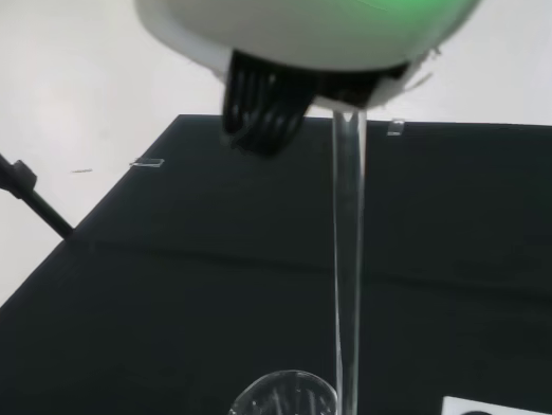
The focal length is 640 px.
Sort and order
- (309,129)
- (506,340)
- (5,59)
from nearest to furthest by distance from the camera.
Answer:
(506,340) → (309,129) → (5,59)

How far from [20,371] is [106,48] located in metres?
2.745

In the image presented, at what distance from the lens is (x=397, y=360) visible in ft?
1.847

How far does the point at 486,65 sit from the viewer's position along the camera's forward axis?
2.268 m

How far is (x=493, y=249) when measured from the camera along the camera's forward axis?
669 mm

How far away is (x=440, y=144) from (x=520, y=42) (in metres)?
1.740

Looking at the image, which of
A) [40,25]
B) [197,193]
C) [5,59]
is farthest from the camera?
[40,25]

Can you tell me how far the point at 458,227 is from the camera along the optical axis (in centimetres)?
70.5

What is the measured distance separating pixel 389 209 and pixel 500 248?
0.130 m

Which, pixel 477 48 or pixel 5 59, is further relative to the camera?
pixel 5 59

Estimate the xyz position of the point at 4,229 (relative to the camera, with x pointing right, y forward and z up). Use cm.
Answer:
(-84.8, 200.7, -6.8)

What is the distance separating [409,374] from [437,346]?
4.0 centimetres

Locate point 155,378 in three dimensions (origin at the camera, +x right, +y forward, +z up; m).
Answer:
(-0.107, 0.575, -0.153)

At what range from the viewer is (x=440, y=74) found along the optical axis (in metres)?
2.258

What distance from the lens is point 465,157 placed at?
2.690 ft

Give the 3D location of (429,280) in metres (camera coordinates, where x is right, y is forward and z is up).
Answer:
(0.151, 0.641, -0.071)

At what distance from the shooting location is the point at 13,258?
187.8 centimetres

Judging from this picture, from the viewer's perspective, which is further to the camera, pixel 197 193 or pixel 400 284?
pixel 197 193

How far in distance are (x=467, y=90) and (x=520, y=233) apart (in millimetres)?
1554

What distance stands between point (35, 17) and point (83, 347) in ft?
11.355

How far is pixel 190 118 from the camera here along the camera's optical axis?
1005 millimetres

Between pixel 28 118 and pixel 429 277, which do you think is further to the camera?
pixel 28 118

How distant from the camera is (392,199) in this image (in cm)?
76.1
